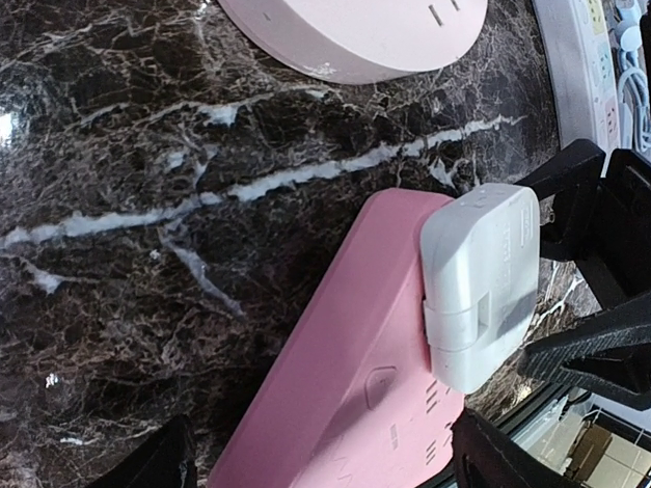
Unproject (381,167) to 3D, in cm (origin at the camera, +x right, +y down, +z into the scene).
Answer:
(2.1, -2.9, 13.1)

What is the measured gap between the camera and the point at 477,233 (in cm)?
9.0

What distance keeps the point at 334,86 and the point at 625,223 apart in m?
0.151

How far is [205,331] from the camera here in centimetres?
11.0

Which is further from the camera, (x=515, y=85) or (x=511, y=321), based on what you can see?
(x=515, y=85)

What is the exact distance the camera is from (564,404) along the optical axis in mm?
398

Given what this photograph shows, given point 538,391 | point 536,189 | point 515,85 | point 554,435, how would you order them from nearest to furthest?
point 536,189
point 515,85
point 538,391
point 554,435

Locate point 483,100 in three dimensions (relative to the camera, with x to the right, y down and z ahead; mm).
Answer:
(78, -71, 155)

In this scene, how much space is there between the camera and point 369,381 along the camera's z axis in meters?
0.096

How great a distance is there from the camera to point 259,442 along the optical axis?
9.4 centimetres

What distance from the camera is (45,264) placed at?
79 millimetres

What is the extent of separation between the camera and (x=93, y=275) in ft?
0.287

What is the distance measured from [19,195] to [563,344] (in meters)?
0.158

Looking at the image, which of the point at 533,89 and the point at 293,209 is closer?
the point at 293,209

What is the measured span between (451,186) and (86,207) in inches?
5.63

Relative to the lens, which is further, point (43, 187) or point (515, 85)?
point (515, 85)

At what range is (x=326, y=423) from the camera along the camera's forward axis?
88 mm

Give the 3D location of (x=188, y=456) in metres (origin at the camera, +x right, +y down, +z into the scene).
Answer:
(-0.039, 0.061, 0.084)

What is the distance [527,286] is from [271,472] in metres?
0.108

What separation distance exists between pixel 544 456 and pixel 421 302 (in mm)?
615

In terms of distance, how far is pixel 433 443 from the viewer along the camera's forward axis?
5.53 inches

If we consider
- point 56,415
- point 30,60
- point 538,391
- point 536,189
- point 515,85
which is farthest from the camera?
point 538,391

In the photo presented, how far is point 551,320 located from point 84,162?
0.343m
